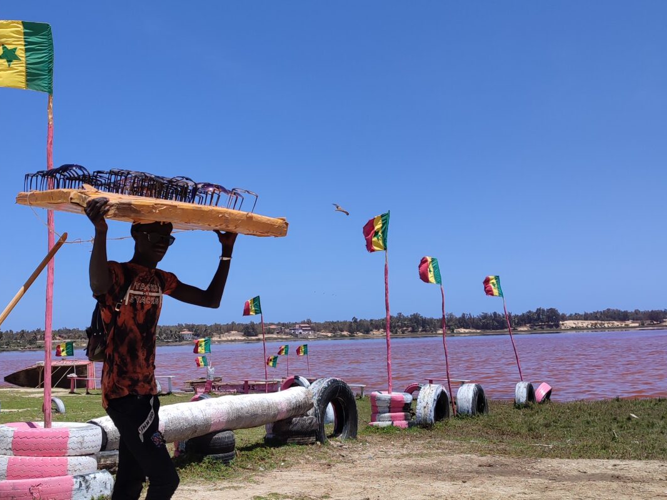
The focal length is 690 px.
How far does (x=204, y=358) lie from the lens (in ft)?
107

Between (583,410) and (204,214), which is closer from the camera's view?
(204,214)

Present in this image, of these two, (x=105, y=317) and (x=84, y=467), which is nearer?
(x=105, y=317)

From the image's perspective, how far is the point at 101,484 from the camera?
6.28 meters

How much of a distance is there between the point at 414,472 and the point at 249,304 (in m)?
22.0

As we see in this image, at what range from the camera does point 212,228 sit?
15.5ft

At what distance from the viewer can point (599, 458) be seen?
9.25 meters

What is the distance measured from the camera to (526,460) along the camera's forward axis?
914cm

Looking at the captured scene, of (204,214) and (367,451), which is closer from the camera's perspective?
(204,214)

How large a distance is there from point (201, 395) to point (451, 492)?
811cm

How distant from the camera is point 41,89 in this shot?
26.0 feet

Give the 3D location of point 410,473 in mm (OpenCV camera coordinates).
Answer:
(900, 2630, 8150)

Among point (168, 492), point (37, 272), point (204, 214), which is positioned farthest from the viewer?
point (37, 272)

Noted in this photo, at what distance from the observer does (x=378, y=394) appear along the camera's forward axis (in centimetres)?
1405

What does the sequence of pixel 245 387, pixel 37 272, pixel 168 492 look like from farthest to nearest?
pixel 245 387
pixel 37 272
pixel 168 492

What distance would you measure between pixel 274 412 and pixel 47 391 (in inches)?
128

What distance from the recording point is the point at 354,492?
6.95 meters

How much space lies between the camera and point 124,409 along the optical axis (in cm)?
364

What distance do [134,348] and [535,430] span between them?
10.9 meters

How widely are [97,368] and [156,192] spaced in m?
53.7

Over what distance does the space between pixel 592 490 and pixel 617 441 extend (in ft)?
16.3

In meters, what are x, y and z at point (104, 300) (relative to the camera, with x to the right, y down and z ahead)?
(-1.27, 0.28, 3.75)

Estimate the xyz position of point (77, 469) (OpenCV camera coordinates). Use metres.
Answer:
(-2.37, 2.02, 6.24)
